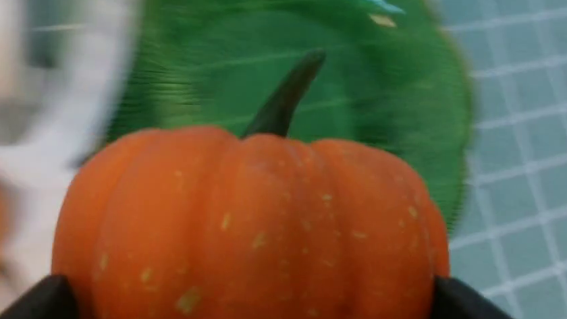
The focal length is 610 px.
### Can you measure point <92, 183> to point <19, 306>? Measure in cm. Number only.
2.4

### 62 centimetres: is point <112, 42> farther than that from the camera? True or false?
false

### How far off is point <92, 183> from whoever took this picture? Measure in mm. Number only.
108

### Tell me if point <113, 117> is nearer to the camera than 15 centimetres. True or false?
false

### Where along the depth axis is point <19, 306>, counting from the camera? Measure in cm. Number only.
9.7

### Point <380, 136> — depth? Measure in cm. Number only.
42.5

